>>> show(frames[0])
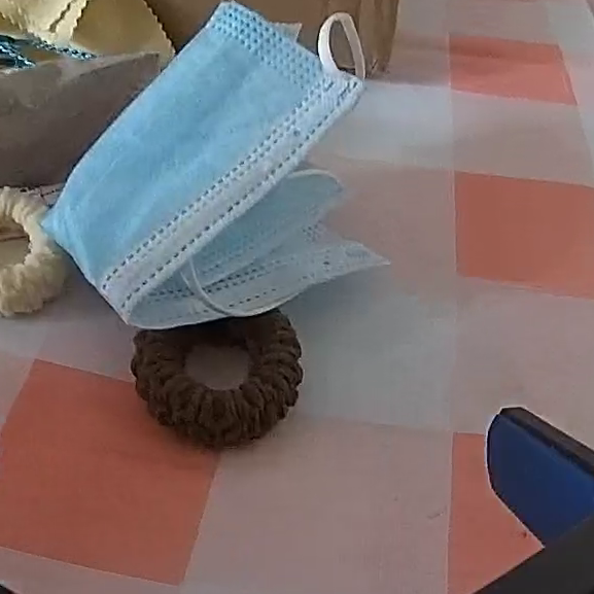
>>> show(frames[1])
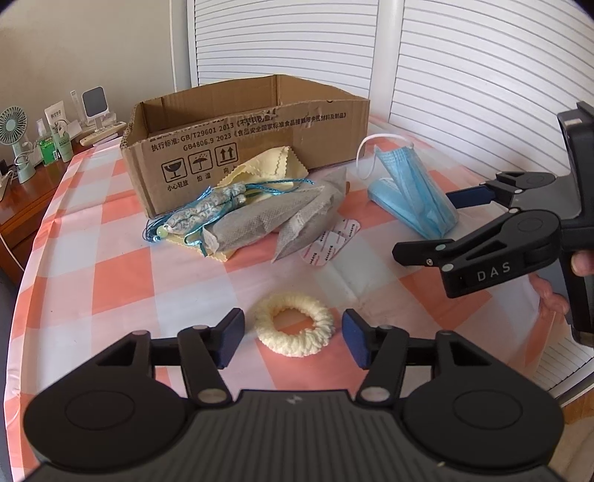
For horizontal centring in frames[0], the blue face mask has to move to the right.
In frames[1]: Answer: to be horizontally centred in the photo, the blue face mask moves left.
